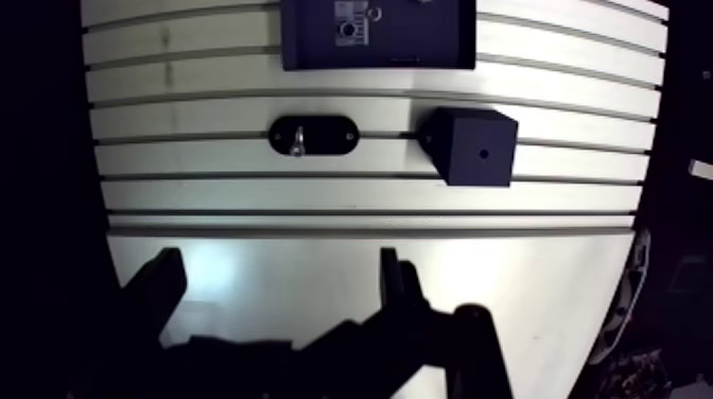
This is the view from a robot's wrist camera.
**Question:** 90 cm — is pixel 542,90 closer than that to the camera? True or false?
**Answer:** True.

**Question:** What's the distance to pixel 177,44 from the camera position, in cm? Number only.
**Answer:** 41.4

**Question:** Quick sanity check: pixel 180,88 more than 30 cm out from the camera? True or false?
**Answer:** True.

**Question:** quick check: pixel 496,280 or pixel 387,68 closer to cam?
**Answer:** pixel 387,68

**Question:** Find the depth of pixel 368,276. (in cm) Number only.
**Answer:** 53.9

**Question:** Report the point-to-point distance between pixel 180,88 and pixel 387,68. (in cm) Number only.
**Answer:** 24.2

